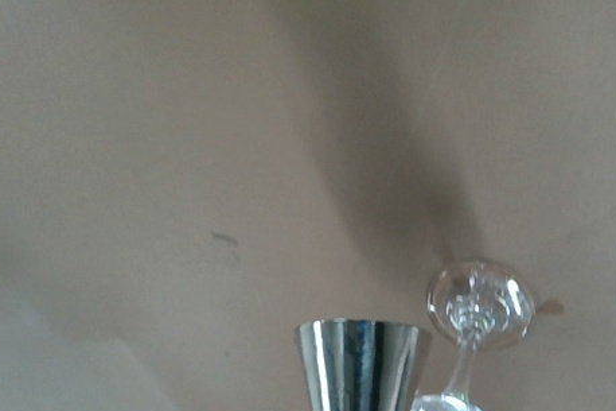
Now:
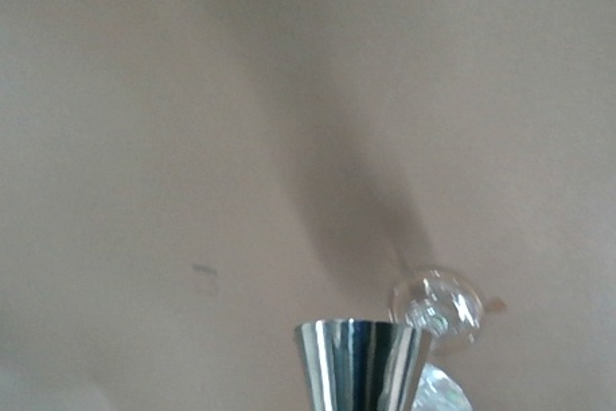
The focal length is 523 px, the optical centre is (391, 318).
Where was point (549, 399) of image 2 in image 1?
[600, 406]
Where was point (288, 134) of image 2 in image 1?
[317, 94]
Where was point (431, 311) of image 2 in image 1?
[475, 307]
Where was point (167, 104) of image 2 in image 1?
[174, 50]
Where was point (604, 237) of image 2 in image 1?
out of view
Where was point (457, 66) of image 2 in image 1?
[535, 21]
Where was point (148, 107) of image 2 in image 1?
[153, 52]
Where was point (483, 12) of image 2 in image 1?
out of view
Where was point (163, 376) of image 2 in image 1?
[186, 339]
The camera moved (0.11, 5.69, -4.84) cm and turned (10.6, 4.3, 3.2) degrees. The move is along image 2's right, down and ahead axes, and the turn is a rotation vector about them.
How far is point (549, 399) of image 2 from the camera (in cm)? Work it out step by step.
In image 1: (600, 406)
Lens distortion: small
Corrected for the turn = (600, 406) rotated by (-10.6, -4.3, -3.2) degrees = (572, 495)
Parallax in y = 495 − 399 = 96 px
Pixels from centre = 495 − 318 = 177 px
Depth = (focal length × move down − pixels from centre × move ahead) ÷ parallax = (523 × 5.69 − 177 × (-4.84)) ÷ 96 = (2975.87 − (-856.68)) ÷ 96 = 3832.55 ÷ 96 = 39.9 cm
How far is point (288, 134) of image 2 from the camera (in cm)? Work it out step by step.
In image 1: (317, 94)
Lens distortion: small
Corrected for the turn = (317, 94) rotated by (-10.6, -4.3, -3.2) degrees = (273, 204)
Parallax in y = 204 − 134 = 70 px
Pixels from centre = 204 − 318 = -114 px
Depth = (focal length × move down − pixels from centre × move ahead) ÷ parallax = (523 × 5.69 − (-114) × (-4.84)) ÷ 70 = (2975.87 − 551.76) ÷ 70 = 2424.11 ÷ 70 = 34.6 cm
